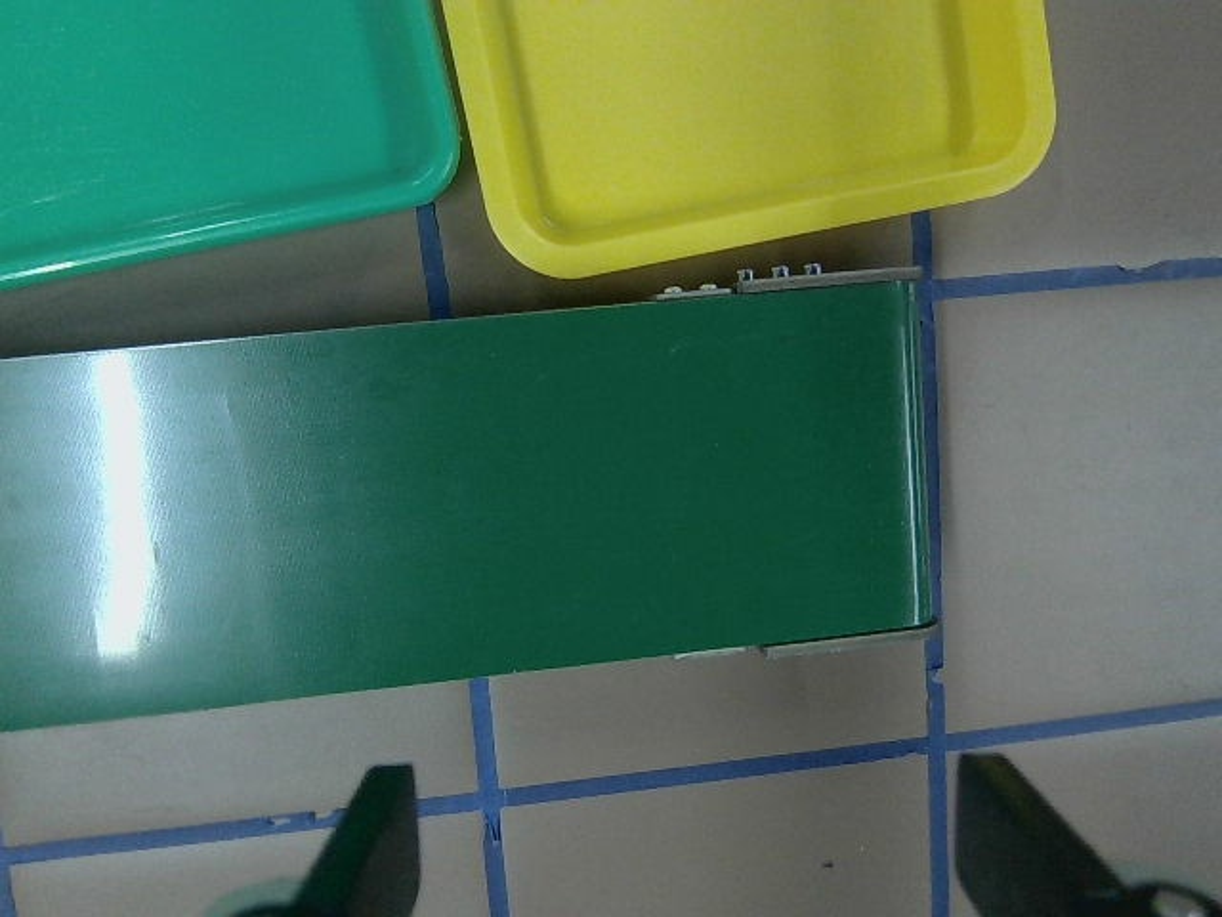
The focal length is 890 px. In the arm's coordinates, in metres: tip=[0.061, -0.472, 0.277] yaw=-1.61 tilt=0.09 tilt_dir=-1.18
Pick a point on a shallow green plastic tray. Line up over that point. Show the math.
Shallow green plastic tray: pixel (189, 115)
Where the gripper would land: (601, 561)
Gap right in the image: about -0.177 m
Gap up in the image: about 0.198 m
Image right, in the arm's axes = (cos(yaw), sin(yaw)) = (cos(-1.61), sin(-1.61)) = (-0.039, -0.999)
Image up, in the arm's axes = (-sin(yaw), cos(yaw)) = (0.999, -0.039)
Move = gap right * image right + gap up * image up = -0.177 * (-0.039, -0.999) + 0.198 * (0.999, -0.039) = (0.205, 0.169) m
Goal = tip + move = (0.061, -0.472) + (0.205, 0.169) = (0.266, -0.303) m
Length of the move = sqrt(0.205^2 + 0.169^2) = 0.266 m
Already lined up (within 0.02 m)? 0.266 >= 0.02, so no
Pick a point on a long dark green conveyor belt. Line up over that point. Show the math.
Long dark green conveyor belt: pixel (461, 514)
Where the gripper would land: (601, 561)
Gap right in the image: about -0.058 m
Gap up in the image: about 0.022 m
Image right, in the arm's axes = (cos(yaw), sin(yaw)) = (cos(-1.61), sin(-1.61)) = (-0.039, -0.999)
Image up, in the arm's axes = (-sin(yaw), cos(yaw)) = (0.999, -0.039)
Move = gap right * image right + gap up * image up = -0.058 * (-0.039, -0.999) + 0.022 * (0.999, -0.039) = (0.024, 0.057) m
Goal = tip + move = (0.061, -0.472) + (0.024, 0.057) = (0.085, -0.415) m
Length of the move = sqrt(0.024^2 + 0.057^2) = 0.062 m
Already lined up (within 0.02 m)? 0.062 >= 0.02, so no
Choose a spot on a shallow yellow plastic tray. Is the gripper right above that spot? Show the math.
Shallow yellow plastic tray: pixel (745, 96)
Where the gripper would land: (601, 561)
Gap right in the image: about 0.076 m
Gap up in the image: about 0.208 m
Image right, in the arm's axes = (cos(yaw), sin(yaw)) = (cos(-1.61), sin(-1.61)) = (-0.039, -0.999)
Image up, in the arm's axes = (-sin(yaw), cos(yaw)) = (0.999, -0.039)
Move = gap right * image right + gap up * image up = 0.076 * (-0.039, -0.999) + 0.208 * (0.999, -0.039) = (0.205, -0.084) m
Goal = tip + move = (0.061, -0.472) + (0.205, -0.084) = (0.266, -0.556) m
Length of the move = sqrt(0.205^2 + (-0.084)^2) = 0.222 m
Lined up (within 0.02 m)? 0.222 >= 0.02, so no
